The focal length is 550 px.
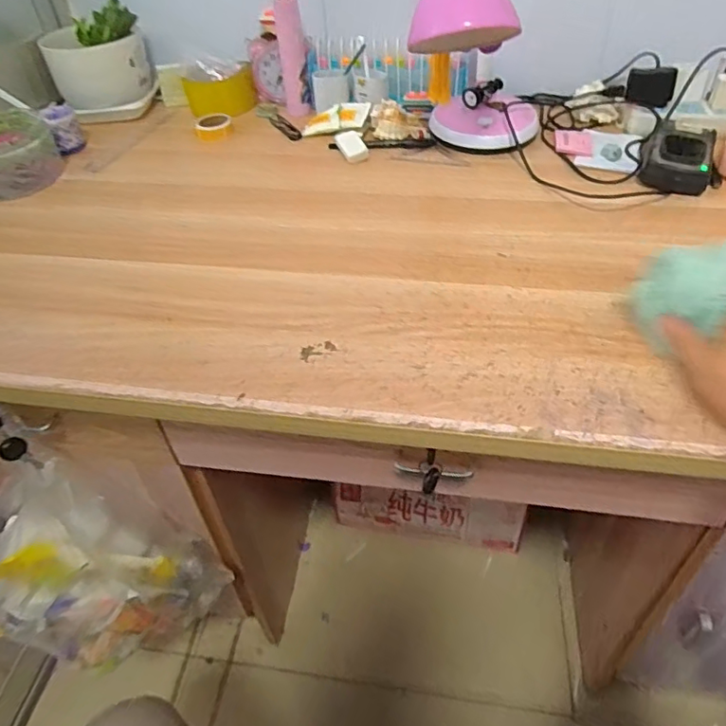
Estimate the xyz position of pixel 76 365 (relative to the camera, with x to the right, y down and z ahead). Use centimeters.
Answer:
(-23.1, -0.3, 45.5)

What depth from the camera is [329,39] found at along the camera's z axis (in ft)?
2.38

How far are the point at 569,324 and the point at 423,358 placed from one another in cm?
12.9

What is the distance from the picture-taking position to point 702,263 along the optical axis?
0.42m

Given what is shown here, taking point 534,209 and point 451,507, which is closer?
point 534,209

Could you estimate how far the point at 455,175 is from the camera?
627 mm

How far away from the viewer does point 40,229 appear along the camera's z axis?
610 mm

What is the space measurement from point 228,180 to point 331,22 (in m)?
0.29

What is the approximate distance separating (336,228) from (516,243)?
7.29 inches

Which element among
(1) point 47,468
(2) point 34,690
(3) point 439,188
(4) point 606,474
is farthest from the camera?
(2) point 34,690

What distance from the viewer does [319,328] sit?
18.57 inches

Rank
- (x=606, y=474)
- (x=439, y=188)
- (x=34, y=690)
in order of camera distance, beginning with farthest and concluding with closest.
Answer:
(x=34, y=690), (x=439, y=188), (x=606, y=474)

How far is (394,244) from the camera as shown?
54.7cm

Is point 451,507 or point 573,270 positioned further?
point 451,507

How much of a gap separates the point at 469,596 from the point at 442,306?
736 millimetres

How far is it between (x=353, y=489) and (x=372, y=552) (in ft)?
0.46

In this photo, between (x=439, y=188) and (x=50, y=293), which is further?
(x=439, y=188)

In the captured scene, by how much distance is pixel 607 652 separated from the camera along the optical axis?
82.8 cm

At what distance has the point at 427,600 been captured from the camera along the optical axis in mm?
1061

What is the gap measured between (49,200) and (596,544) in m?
0.88

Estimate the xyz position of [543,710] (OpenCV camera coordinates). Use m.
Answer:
(0.271, 0.503, 0.920)

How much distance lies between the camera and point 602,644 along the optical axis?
838 millimetres

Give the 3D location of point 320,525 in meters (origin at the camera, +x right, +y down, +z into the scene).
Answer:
(-0.079, 0.297, 1.130)
